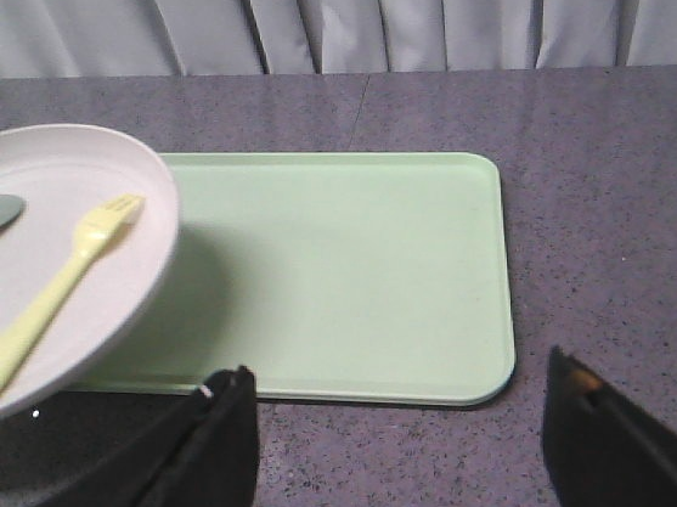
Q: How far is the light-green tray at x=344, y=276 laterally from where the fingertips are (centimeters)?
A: 3.5 cm left.
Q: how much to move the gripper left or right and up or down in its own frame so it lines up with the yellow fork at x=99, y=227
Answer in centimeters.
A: 18.5 cm left / 5.2 cm down.
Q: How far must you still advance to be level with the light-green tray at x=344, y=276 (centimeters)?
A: About 30.0 cm.
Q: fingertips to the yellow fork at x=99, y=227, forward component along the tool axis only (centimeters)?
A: About 26.0 cm.
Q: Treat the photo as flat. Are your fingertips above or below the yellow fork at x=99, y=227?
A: Below.
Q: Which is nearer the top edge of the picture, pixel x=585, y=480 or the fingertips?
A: The fingertips.
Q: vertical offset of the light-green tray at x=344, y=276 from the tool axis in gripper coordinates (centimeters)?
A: 10.3 cm down.
